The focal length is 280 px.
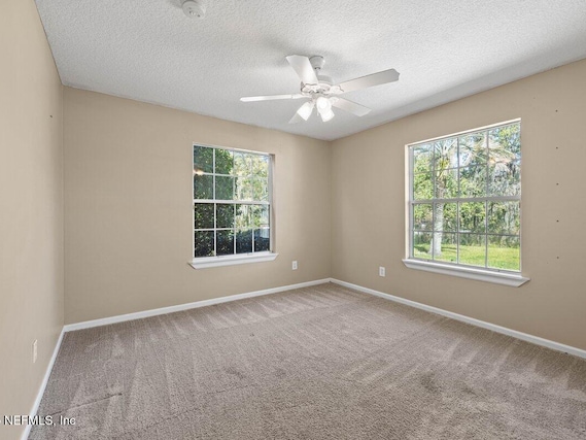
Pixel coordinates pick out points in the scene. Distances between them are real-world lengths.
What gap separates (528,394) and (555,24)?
249cm

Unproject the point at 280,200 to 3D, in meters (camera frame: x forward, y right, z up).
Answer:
(4.35, -0.19, 0.30)

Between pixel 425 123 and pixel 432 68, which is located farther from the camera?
pixel 425 123

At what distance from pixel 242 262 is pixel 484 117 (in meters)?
3.30

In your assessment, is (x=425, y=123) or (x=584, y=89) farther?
(x=425, y=123)

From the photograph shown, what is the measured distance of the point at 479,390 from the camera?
1916 millimetres

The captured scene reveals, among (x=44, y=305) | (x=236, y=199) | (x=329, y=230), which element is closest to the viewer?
(x=44, y=305)

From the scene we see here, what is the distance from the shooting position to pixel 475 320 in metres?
2.99

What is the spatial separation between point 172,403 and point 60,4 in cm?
261

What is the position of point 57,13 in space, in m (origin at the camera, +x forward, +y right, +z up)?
(1.84, -1.55, 1.35)

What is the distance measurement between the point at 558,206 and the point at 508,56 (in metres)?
1.35

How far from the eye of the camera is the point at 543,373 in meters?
2.10

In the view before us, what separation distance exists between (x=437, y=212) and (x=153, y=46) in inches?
132

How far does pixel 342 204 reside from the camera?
4692 millimetres

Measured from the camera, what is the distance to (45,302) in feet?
6.72

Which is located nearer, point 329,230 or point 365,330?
point 365,330

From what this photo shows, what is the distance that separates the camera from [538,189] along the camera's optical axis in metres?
2.58

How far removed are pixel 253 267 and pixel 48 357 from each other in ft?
7.76

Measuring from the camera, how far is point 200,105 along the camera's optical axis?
3.34 meters

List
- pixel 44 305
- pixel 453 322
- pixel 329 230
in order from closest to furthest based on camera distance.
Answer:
pixel 44 305
pixel 453 322
pixel 329 230

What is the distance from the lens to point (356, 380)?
6.66 ft

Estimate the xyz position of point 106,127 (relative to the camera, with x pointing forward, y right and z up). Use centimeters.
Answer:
(303, -201, 100)

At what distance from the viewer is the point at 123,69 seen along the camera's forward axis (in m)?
2.53
